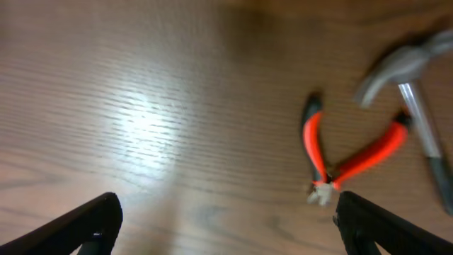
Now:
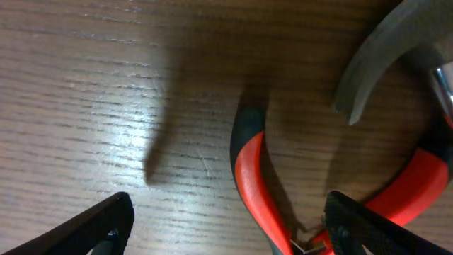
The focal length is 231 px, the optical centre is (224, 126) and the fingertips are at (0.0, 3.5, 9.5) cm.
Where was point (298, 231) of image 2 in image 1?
[327, 166]
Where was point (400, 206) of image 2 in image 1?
[383, 149]
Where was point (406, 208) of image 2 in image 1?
[386, 149]
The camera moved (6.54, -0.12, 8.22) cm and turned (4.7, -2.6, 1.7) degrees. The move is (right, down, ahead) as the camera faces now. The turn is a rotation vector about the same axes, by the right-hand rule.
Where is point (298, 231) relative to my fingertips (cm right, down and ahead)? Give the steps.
Match in image 1: (327, 166)
Lens distortion: small
Without the rotation = (327, 166) rotated by (-4.7, 2.6, -1.7) degrees = (343, 184)
Parallax in y = 184 − 231 = -47 px
Pixels from centre = 184 − 126 = 58 px
Depth = (focal length × move down − pixels from centre × move ahead) ÷ parallax = (231 × (-0.12) − 58 × 8.22) ÷ (-47) = (-27.72 − 476.76) ÷ (-47) = -504.48 ÷ (-47) = 10.7 cm
Right of the camera = (x − centre x) × depth ÷ focal length = (298 − 224) × 10.7 ÷ 231 = 3.4 cm
Down from the camera = (y − centre y) × depth ÷ focal length = (231 − 126) × 10.7 ÷ 231 = 4.9 cm
Offset = (right, down, depth) − fingertips = (3.4, 4.9, 10.7) − (0.0, 3.5, 9.5) = (3.4, 1.4, 1.2) cm
Would closing now pinch that exact spot? maybe
